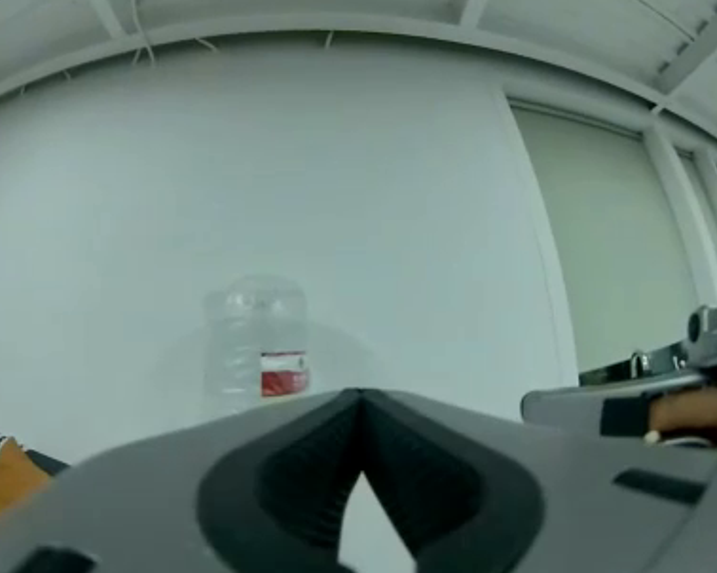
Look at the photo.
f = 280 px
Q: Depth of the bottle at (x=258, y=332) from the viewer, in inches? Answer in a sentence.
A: The distance between the camera and the bottle at (x=258, y=332) comes out to 24.9 inches.
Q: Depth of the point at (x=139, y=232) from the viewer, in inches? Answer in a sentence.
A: The distance between the camera and the point at (x=139, y=232) comes out to 36.8 inches.
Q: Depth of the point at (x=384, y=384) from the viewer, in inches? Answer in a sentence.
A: The distance between the camera and the point at (x=384, y=384) comes out to 35.5 inches.
